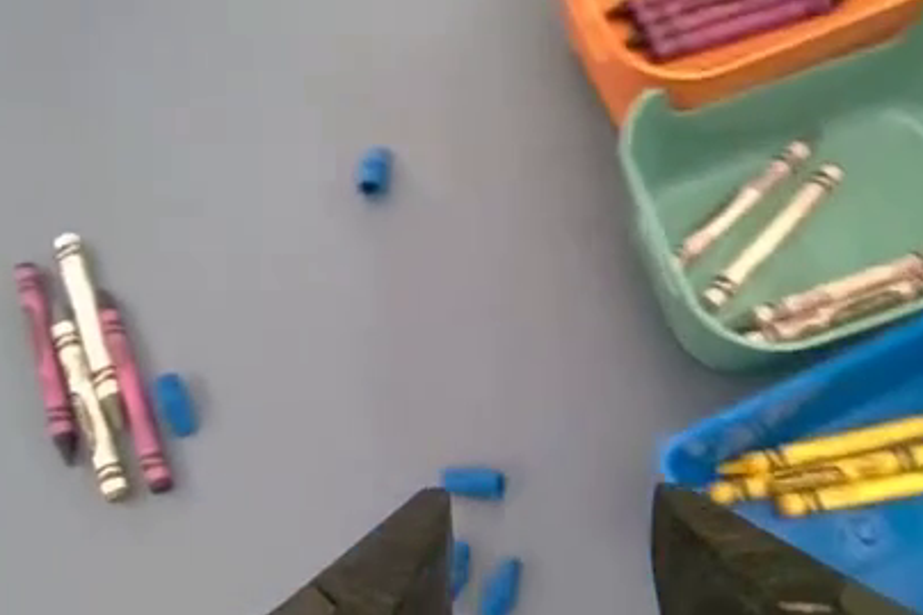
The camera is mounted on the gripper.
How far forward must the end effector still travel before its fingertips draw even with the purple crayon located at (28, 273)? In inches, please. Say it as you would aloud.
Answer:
nine inches
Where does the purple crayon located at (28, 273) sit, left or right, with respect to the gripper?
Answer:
left
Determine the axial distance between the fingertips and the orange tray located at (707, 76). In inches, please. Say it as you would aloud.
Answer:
seven inches
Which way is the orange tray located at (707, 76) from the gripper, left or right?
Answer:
right
